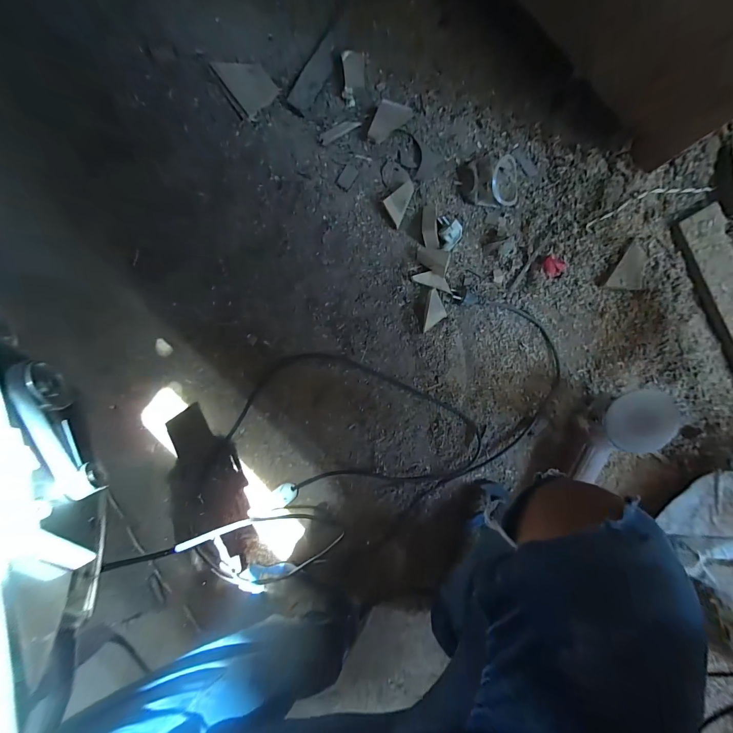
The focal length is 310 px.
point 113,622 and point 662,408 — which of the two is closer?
point 662,408

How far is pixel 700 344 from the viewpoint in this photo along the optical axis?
0.518 meters

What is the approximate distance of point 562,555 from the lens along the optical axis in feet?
0.671

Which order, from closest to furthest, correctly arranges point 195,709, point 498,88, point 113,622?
point 195,709
point 498,88
point 113,622

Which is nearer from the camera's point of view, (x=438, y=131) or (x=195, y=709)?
(x=195, y=709)

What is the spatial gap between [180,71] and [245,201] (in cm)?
23.2

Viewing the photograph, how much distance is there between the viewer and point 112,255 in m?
0.782

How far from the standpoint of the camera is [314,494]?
0.583 metres

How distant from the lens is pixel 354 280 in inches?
21.71

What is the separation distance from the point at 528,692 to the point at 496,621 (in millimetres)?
44

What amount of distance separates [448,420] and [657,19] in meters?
0.572

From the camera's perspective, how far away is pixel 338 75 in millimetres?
498

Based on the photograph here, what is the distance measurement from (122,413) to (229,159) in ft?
1.689

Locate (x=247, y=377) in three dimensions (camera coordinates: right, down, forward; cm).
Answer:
(-22.2, 2.0, 57.6)

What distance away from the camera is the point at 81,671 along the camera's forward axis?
21.76 inches

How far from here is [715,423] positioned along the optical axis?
52.8 cm

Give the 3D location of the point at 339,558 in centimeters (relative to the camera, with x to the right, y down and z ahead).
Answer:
(-5.1, 35.4, 56.8)

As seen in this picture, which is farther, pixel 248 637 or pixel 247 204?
pixel 247 204

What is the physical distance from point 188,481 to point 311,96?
28.47 inches

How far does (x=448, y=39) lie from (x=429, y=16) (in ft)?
0.143

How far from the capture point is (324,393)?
22.35 inches

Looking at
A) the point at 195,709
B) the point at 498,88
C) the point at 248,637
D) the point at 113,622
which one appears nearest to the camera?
the point at 195,709

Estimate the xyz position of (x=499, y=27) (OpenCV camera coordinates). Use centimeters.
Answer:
(21.4, -54.9, 49.9)
